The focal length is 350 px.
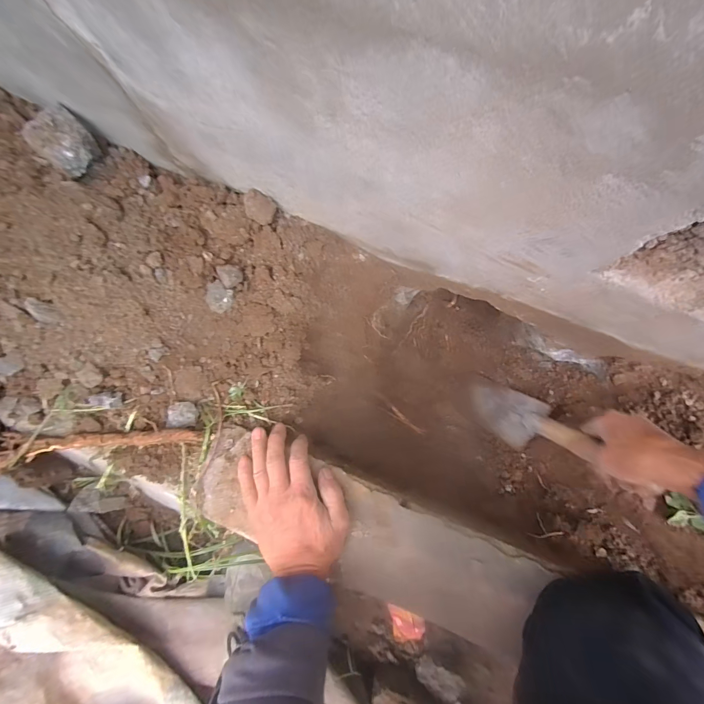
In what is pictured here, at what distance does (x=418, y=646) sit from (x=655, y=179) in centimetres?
59.7

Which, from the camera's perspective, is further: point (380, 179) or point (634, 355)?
point (634, 355)

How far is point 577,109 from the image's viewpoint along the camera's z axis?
0.166m

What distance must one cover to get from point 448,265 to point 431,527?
305mm

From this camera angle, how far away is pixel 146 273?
16.22 inches

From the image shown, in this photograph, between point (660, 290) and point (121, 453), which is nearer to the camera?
point (660, 290)

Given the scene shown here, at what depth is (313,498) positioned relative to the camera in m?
0.371

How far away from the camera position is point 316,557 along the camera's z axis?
0.360m

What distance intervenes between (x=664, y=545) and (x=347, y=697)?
45.0cm

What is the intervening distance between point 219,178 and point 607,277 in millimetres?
429

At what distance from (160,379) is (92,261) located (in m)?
0.154

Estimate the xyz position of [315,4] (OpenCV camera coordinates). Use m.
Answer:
(-0.017, -0.167, 0.167)

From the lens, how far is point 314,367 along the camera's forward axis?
0.482 metres

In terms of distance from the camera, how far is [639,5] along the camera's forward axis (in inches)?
4.77

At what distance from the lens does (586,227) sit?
0.255 meters

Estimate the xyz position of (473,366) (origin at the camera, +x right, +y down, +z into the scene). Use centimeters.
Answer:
(22.8, 2.7, 65.2)

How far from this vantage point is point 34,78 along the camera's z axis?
35.4 centimetres

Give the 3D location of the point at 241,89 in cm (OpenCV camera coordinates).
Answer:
(-7.9, -18.8, 24.8)

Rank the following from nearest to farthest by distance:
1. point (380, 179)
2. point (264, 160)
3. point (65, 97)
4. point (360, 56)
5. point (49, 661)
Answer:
point (360, 56) → point (380, 179) → point (264, 160) → point (65, 97) → point (49, 661)

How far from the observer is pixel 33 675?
0.405 metres

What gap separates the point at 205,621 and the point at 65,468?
11.90 inches

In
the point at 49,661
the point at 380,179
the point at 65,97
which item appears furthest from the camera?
the point at 49,661

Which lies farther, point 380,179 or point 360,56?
point 380,179
